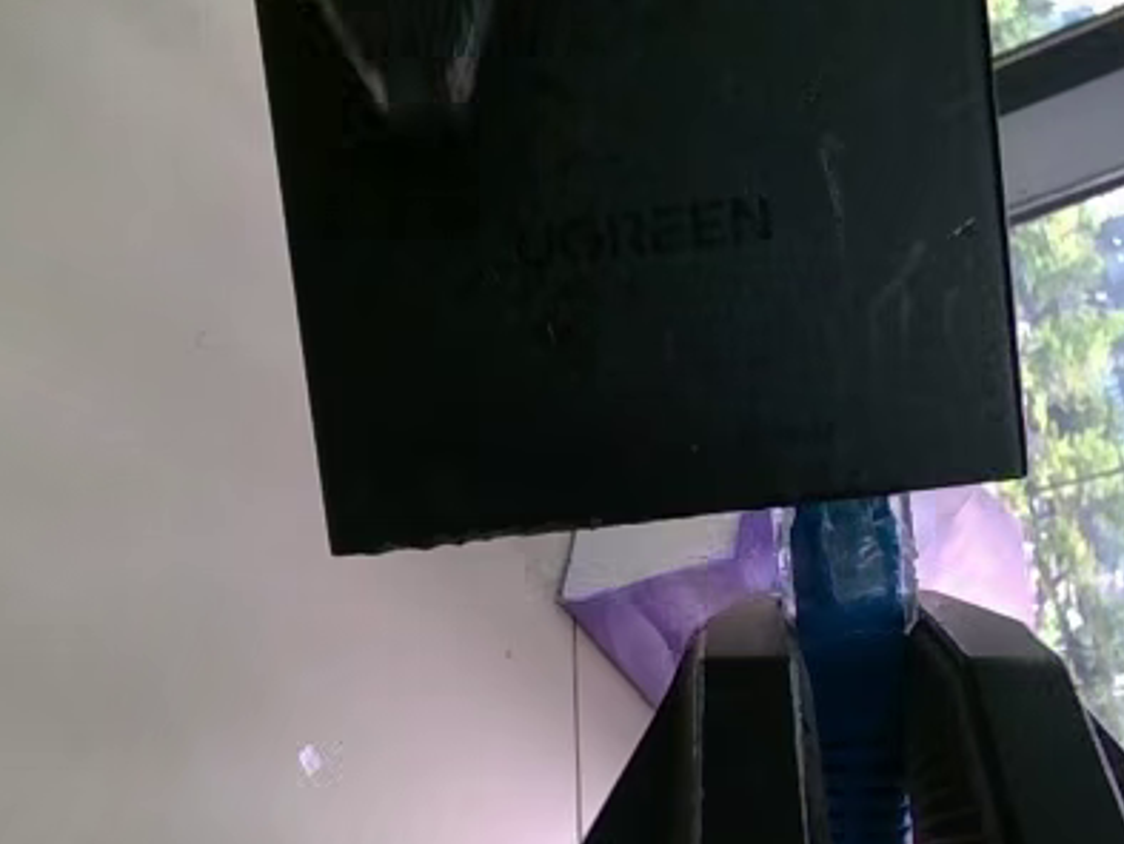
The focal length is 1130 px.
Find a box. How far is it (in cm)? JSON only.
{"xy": [637, 215], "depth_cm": 8.6}
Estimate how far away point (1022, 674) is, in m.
0.079
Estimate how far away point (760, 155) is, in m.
0.086
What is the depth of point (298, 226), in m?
0.085
